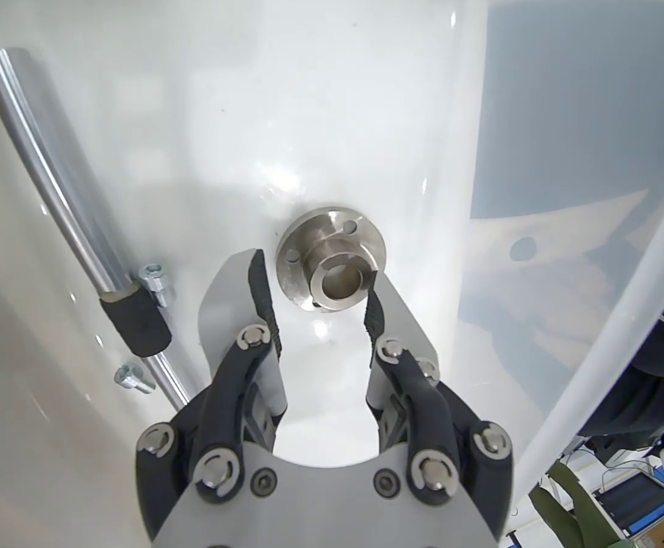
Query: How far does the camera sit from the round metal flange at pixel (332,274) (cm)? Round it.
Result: about 14 centimeters
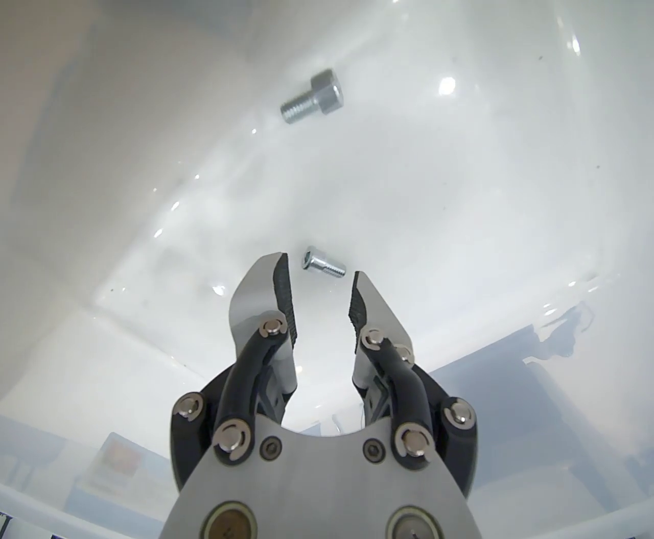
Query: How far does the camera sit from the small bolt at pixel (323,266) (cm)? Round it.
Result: about 13 centimeters
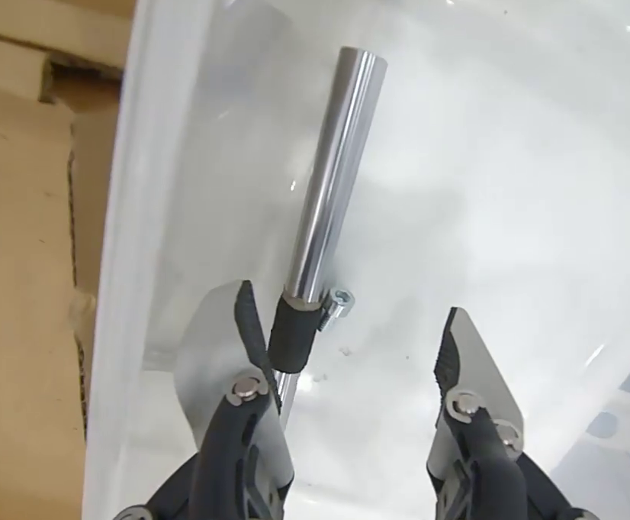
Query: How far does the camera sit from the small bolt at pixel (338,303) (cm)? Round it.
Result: about 16 centimeters
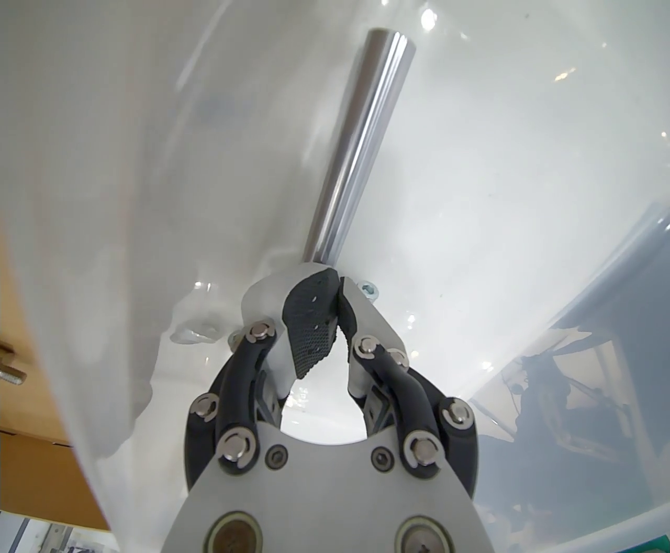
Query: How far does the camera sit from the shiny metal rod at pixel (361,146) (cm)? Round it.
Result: about 10 centimeters
